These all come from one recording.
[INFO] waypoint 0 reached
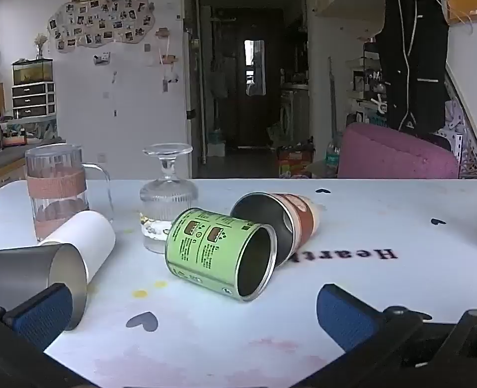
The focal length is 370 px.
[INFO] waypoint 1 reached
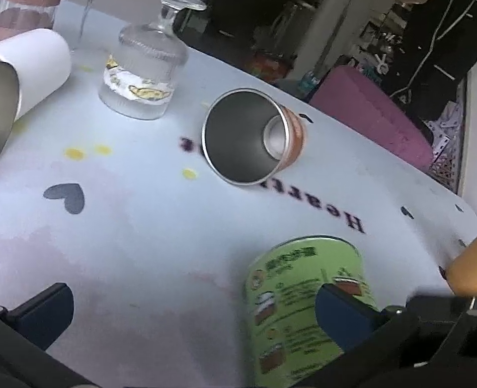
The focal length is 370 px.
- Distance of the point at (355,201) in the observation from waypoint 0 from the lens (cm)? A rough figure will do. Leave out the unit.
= 59
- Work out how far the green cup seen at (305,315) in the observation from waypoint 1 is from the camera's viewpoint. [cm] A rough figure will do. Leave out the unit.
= 17
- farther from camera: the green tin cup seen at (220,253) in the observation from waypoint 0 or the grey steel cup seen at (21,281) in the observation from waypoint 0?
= green tin cup
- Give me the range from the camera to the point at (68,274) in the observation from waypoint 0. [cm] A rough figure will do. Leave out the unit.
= 27
